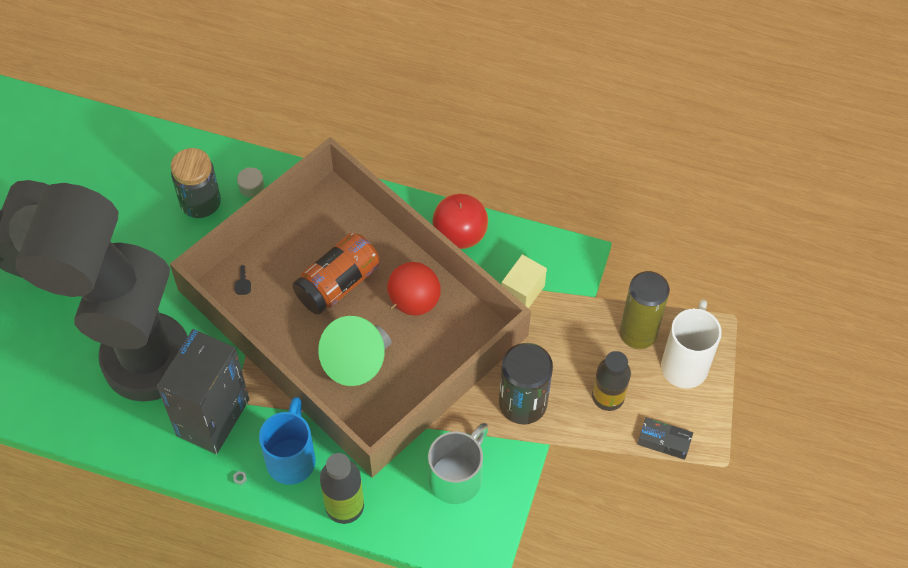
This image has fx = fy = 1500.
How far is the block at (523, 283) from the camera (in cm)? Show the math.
Actual size ≈ 5.9 cm
Opposite edges: (514, 296), (538, 263)
Size in pixels = √((538 - 514)² + (296 - 263)²) = 41 px
Distance from the camera = focal length × actual size / size in pixels = 1500 × 5.9 / 41 = 215.9 cm
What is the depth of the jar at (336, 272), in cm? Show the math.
Actual size ≈ 12.6 cm
Opposite edges: (301, 302), (371, 244)
Size in pixels = √((371 - 301)² + (302 - 244)²) = 91 px
Distance from the camera = focal length × actual size / size in pixels = 1500 × 12.6 / 91 = 207.7 cm
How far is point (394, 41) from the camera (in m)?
3.47
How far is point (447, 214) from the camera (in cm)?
211.3
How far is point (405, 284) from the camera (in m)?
2.05
